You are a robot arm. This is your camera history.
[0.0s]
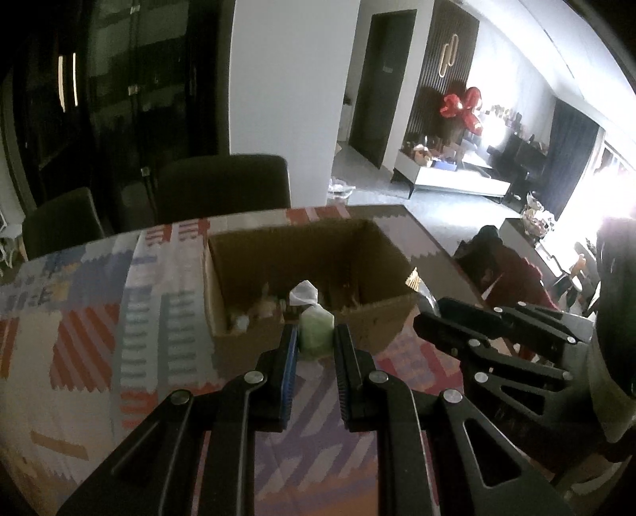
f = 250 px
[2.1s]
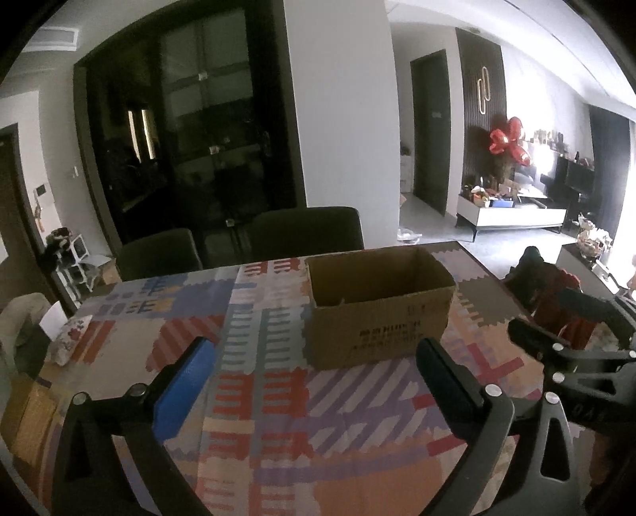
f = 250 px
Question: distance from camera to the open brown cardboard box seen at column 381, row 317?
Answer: About 34.6 cm.

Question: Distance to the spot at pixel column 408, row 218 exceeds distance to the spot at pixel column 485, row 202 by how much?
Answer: About 83.1 cm.

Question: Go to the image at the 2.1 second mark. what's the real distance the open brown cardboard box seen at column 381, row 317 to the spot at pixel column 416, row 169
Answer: About 358.5 cm.

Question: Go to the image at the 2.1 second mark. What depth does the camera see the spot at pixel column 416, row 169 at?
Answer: About 322.9 cm.

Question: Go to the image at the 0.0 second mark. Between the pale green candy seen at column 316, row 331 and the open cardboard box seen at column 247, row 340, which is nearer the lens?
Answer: The pale green candy.

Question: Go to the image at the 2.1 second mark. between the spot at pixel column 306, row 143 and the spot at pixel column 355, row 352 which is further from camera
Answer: The spot at pixel column 306, row 143.

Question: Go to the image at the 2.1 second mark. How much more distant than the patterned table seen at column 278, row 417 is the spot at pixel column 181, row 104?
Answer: About 73.2 cm.

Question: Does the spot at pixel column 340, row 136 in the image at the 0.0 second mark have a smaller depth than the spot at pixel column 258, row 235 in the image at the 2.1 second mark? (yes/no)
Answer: No.

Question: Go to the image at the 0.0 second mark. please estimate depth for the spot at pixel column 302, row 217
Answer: About 58.0 cm.

